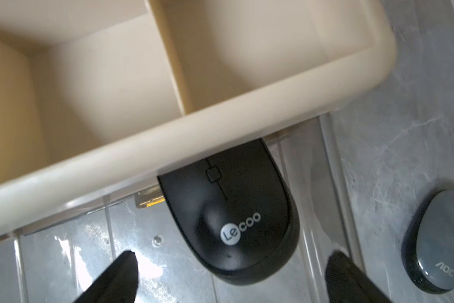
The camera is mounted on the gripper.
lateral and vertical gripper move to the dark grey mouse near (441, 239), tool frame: Right: 21.9 centimeters / down: 13.6 centimeters
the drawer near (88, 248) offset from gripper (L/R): Left: 17.2 centimeters
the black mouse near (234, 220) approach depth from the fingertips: 2.5 centimeters
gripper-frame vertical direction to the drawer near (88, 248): Down
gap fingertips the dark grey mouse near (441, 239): 28.7 centimeters
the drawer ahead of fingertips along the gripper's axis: 14.6 centimeters
